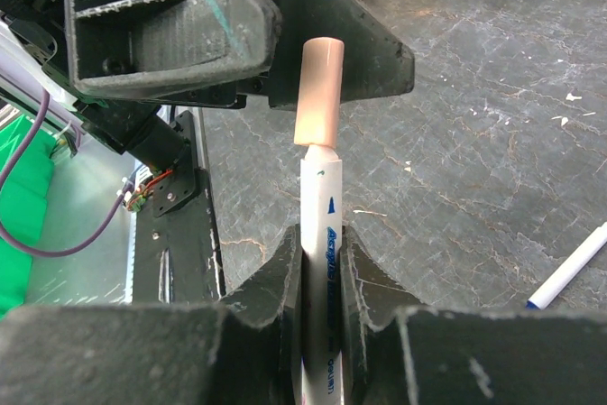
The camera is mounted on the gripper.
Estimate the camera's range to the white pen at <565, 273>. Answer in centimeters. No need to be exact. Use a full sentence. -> Looking through the camera, the white pen at <565, 273> is about 24 centimeters away.
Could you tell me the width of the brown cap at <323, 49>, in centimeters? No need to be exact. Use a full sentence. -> To fit around the brown cap at <323, 49>, the fingers should spread 1 centimeter.
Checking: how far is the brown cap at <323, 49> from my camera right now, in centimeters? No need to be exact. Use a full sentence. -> The brown cap at <323, 49> appears at a camera distance of 11 centimeters.
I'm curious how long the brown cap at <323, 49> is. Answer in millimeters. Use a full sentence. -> The longest side of the brown cap at <323, 49> is approximately 30 millimeters.
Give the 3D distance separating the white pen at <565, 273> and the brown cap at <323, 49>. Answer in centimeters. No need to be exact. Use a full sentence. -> Going straight from the white pen at <565, 273> to the brown cap at <323, 49> covers 22 centimeters.
